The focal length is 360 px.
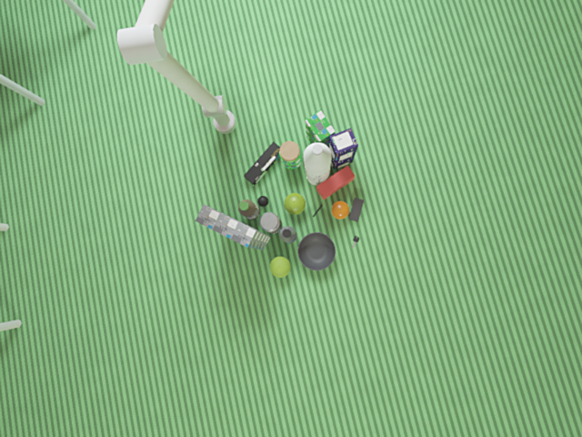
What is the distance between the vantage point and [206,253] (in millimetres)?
1349

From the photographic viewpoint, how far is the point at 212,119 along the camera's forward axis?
140.9 cm

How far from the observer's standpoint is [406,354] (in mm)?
1255

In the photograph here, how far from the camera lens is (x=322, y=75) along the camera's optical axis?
4.580ft

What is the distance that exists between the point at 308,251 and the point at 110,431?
38.23 inches

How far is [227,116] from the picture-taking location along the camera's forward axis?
52.46 inches

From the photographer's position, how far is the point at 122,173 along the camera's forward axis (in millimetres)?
1411

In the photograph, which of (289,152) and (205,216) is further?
(289,152)

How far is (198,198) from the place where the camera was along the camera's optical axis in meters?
1.376

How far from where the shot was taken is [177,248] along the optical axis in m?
1.360

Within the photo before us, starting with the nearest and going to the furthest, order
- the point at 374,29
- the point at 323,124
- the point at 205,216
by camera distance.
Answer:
the point at 205,216, the point at 323,124, the point at 374,29

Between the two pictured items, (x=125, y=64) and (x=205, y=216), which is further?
(x=125, y=64)

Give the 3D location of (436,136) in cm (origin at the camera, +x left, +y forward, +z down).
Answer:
(-54.4, 133.5, -30.7)

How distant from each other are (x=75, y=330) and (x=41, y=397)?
0.270m

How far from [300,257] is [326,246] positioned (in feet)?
0.342

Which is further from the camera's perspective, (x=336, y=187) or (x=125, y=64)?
(x=125, y=64)

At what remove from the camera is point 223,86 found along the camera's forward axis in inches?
55.95

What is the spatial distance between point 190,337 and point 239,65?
3.498 feet

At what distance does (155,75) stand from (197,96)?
1.843ft

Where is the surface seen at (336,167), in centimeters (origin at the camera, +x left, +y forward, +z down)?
(-17.2, 133.8, -18.9)

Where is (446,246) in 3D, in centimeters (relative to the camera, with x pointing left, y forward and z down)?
(-56.1, 128.7, 10.0)

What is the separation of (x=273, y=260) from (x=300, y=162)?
1.241 feet

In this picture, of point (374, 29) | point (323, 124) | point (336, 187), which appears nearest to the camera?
point (323, 124)
